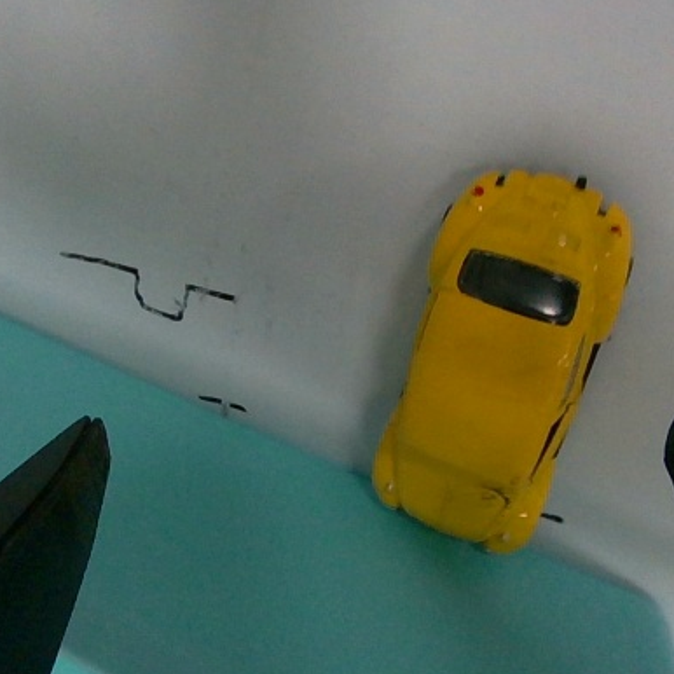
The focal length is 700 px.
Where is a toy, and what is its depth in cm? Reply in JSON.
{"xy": [512, 353], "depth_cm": 15.3}
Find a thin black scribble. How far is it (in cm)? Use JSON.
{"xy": [138, 295], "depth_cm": 24.0}
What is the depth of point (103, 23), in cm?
21.3
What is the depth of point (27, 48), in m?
0.227
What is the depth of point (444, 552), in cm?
19.6
